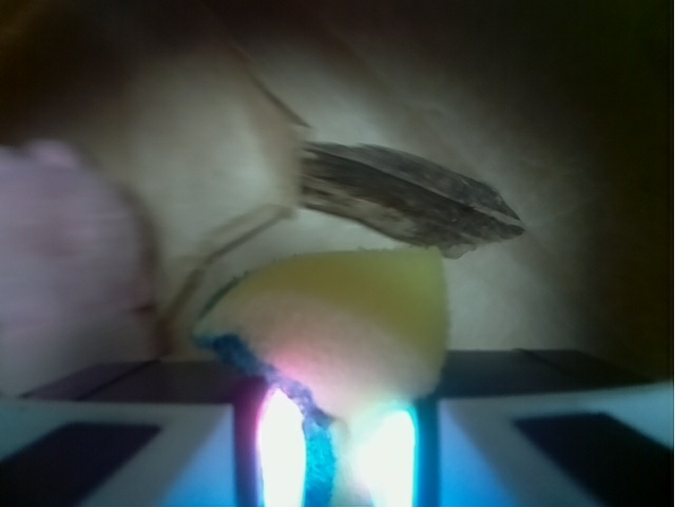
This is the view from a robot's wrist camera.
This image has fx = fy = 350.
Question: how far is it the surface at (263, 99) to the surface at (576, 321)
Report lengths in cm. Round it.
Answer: 12cm

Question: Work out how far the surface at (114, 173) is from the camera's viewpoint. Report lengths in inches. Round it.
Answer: 4in

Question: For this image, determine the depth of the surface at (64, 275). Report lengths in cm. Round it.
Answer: 7cm

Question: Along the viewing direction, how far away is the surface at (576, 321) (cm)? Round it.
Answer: 11cm

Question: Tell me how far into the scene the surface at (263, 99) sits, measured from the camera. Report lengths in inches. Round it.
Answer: 4in

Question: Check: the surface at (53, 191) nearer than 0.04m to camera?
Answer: no

